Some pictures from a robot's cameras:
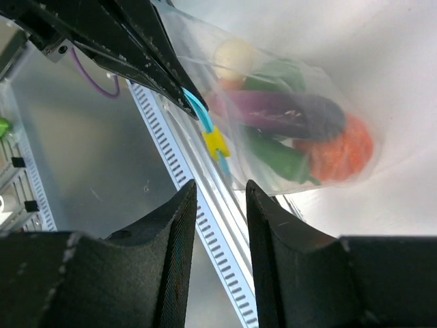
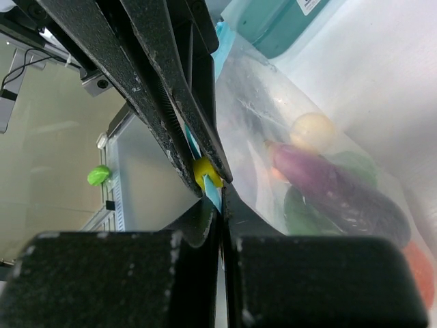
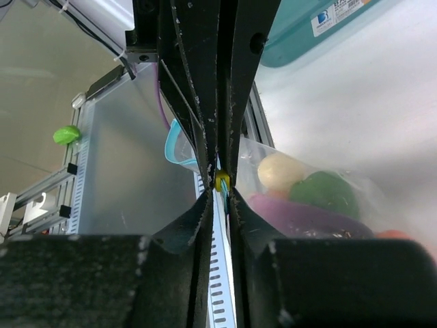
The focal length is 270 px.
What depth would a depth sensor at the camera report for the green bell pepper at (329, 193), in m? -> about 0.305 metres
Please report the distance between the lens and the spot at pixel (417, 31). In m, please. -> about 0.330 metres
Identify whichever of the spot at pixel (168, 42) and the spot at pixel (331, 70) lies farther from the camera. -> the spot at pixel (331, 70)
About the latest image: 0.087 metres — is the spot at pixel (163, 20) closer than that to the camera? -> no
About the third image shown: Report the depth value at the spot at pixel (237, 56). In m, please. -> about 0.124 metres
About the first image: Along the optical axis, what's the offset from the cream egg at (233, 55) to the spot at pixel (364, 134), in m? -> about -0.069 metres
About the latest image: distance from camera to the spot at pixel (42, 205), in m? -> about 0.629 metres
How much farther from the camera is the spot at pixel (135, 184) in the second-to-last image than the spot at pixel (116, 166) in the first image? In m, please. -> 0.163 metres
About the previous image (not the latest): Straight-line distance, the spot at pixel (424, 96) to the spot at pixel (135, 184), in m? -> about 0.571 metres
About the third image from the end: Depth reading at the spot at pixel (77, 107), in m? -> about 0.526 metres
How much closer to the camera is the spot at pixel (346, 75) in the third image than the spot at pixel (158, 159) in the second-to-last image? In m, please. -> 0.238 metres
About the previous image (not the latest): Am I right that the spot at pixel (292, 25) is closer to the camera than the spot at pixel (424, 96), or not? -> no
